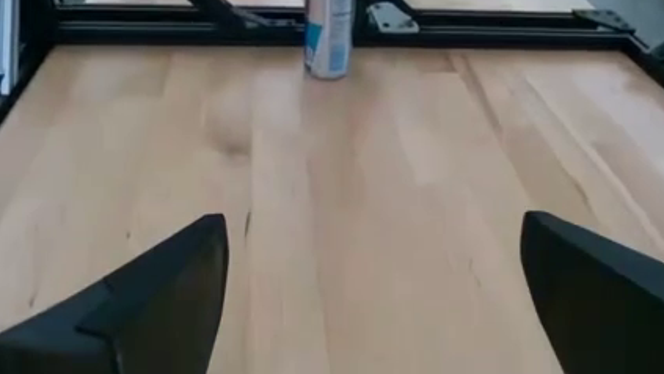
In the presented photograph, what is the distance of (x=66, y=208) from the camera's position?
15.45 inches

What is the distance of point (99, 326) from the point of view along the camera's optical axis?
0.062 meters

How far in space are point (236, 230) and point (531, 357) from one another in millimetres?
220

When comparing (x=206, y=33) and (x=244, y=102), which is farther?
(x=206, y=33)

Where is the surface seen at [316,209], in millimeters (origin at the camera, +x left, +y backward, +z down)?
(13, -411, 18)

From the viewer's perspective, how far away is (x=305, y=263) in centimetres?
37.2

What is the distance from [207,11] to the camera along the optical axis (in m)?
0.569

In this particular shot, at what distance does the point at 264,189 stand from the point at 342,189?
0.065 meters

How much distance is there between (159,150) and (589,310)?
1.371 feet

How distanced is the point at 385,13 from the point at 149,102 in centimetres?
31.0

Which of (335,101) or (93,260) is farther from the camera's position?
(335,101)

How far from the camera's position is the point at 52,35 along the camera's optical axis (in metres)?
0.565

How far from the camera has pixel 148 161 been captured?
1.439 feet

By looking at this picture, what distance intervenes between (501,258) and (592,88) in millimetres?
308

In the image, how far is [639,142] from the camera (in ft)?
1.674

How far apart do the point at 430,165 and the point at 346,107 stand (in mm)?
113

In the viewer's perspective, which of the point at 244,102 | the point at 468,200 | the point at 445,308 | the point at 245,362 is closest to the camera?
the point at 245,362

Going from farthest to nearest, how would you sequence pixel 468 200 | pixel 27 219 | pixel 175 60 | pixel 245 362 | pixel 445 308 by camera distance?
pixel 175 60 → pixel 468 200 → pixel 27 219 → pixel 445 308 → pixel 245 362

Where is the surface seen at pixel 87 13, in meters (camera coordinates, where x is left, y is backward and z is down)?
(0.295, -0.591, -0.209)

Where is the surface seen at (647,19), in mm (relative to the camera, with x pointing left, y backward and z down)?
(-1698, -2703, -900)

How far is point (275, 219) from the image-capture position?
0.400m

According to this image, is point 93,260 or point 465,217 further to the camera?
point 465,217

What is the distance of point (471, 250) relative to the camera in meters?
0.391
